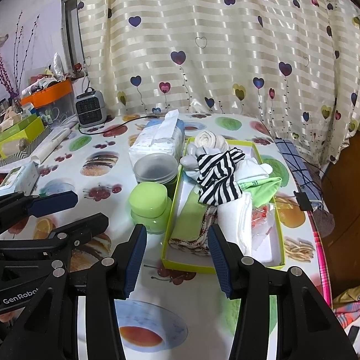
- the green jar at (148,208) distance from the cream rolled fabric at (208,139): 6 inches.
- the blue plaid cloth at (299,166) distance from the small heater at (91,108): 34 inches.
- the spot at (125,116) distance from the spot at (317,212): 34 inches.
- the tissue pack at (157,141) distance from the black-and-white striped cloth at (218,177): 5 inches.
- the spot at (204,176) distance from the green towel roll at (190,216): 2 inches.
